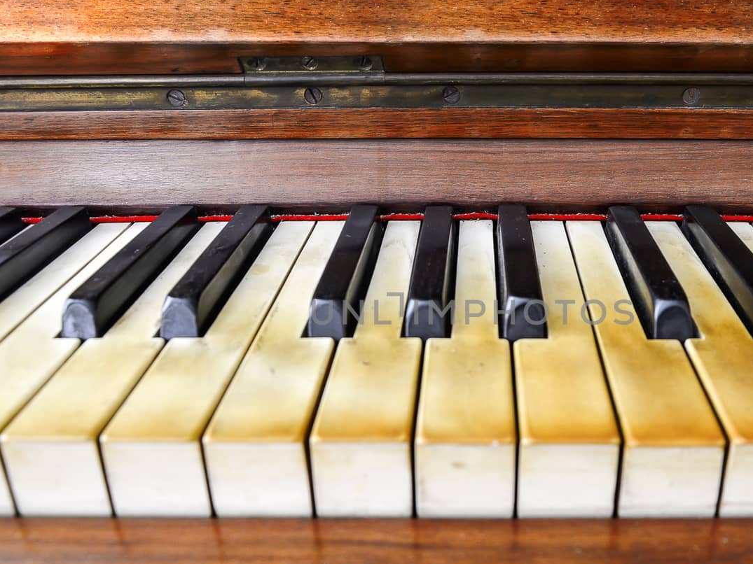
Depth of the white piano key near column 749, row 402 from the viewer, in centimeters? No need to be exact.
23 cm.
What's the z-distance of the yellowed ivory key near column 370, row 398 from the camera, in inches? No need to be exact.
I'd say 9 in.
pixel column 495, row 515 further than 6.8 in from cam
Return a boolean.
true
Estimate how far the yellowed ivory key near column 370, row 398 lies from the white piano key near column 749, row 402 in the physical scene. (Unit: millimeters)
Close to 104 mm.
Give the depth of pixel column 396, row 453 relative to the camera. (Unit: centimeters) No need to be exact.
Around 22 cm.
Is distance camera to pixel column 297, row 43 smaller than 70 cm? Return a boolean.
true
